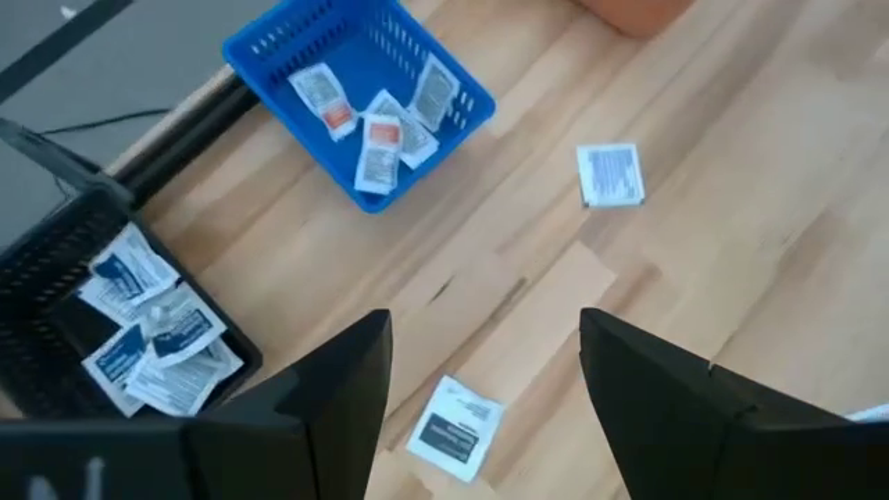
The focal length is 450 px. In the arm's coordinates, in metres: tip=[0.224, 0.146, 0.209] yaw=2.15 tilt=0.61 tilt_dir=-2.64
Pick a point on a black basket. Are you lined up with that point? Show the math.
Black basket: pixel (84, 320)
Where the gripper would land if it went straight down: (446, 358)
Gap right in the picture ≈ -0.248 m
Gap up in the picture ≈ 0.024 m
Picture right, in the arm's axes = (cos(yaw), sin(yaw)) = (cos(2.15), sin(2.15)) = (-0.547, 0.837)
Picture up, in the arm's axes = (-sin(yaw), cos(yaw)) = (-0.837, -0.547)
Move = gap right · picture right + gap up · picture up = -0.248 · (-0.547, 0.837) + 0.024 · (-0.837, -0.547) = (0.116, -0.221) m
New position = tip + move = (0.224, 0.146) + (0.116, -0.221) = (0.340, -0.075) m
Length of the move = √(0.116² + (-0.221)²) = 0.250 m
Lined up (within 0.02 m)? 0.250 ≥ 0.02, so no
